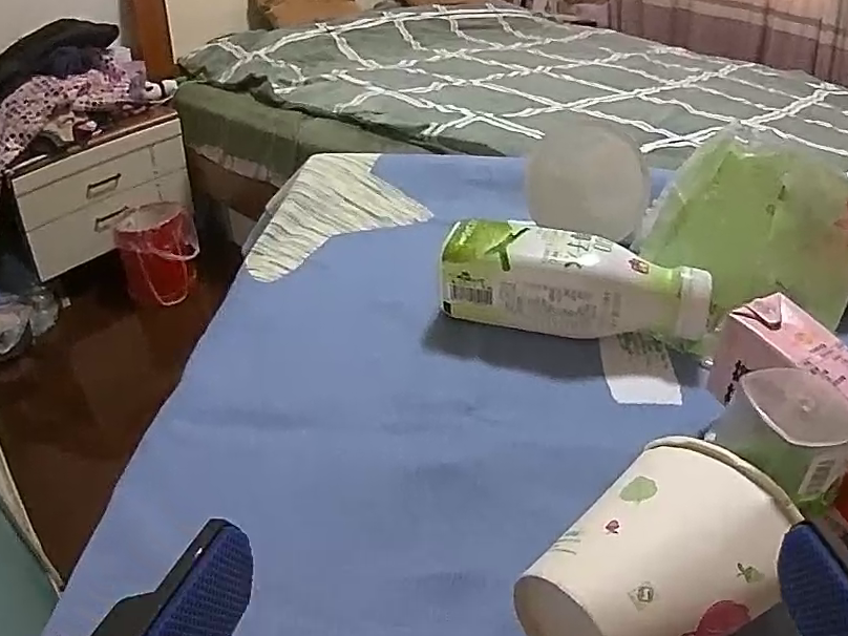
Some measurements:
**For a person facing the camera, which one is on their right, the paper cup at (671, 562) or the white-green bottle at (531, 278)?**
the white-green bottle

**Scanning the image right to left, which of the paper cup at (671, 562) or the nightstand at (77, 192) would the arm reach last?**
the nightstand

**If the image were rotated 180 degrees, which side of the white-green bottle at (531, 278) would the nightstand at (77, 192) be on, left or right?**
right

